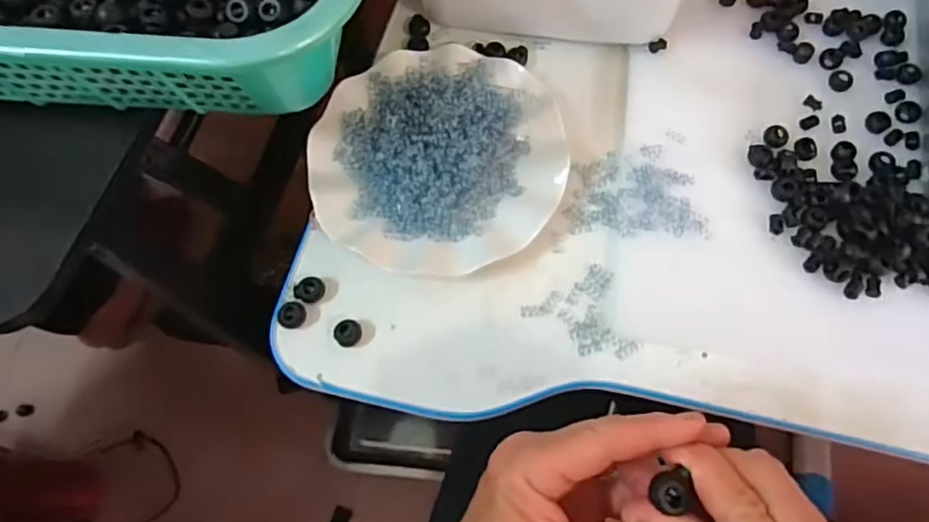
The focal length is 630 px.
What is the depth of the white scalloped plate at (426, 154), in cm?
45.9
